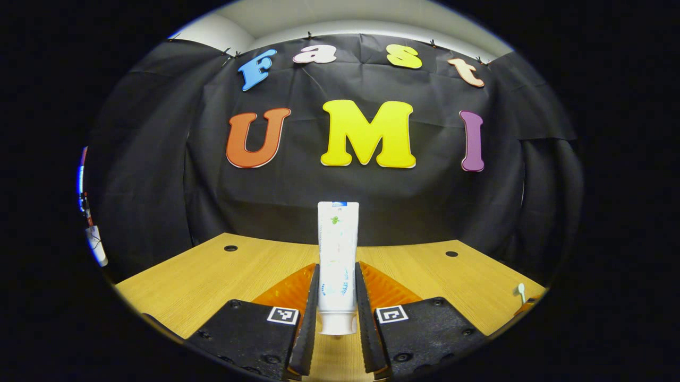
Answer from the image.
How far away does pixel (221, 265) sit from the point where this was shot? Approximately 0.361 m
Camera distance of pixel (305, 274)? Approximately 0.121 m
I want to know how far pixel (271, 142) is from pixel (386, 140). Approximately 0.433 m
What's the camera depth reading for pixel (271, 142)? Approximately 0.593 m
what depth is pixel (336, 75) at Approximately 0.565 m
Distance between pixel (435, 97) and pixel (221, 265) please Approximately 1.062 m
